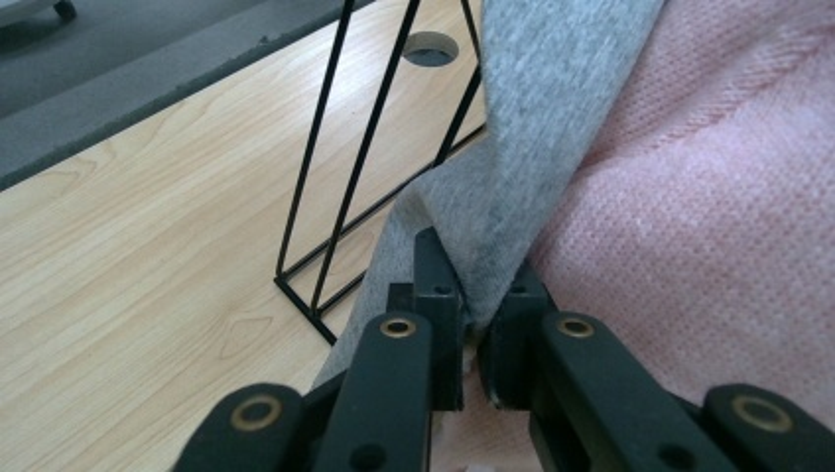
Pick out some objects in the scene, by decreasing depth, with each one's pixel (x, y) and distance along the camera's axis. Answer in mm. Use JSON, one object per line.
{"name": "black wire basket", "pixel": [318, 305], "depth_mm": 229}
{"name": "pink knit fabric", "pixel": [698, 225], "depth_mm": 72}

